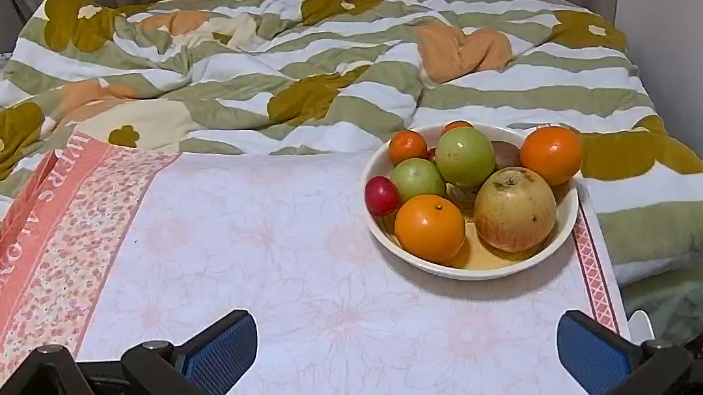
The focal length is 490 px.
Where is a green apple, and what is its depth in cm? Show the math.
Position in the image: (467, 159)
Endpoints: (435, 157), (495, 157)
Span in pixels = 495 − 435 = 60 px
Actual span ≈ 5.3 cm
Distance = focal length × actual span ÷ span in pixels = 490 × 5.3 ÷ 60 = 43.3 cm
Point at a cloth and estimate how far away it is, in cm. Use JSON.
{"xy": [376, 351], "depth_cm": 36.3}
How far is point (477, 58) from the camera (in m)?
1.00
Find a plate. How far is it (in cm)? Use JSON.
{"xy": [492, 265], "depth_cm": 41.0}
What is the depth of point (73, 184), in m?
0.52
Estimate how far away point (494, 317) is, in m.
0.38
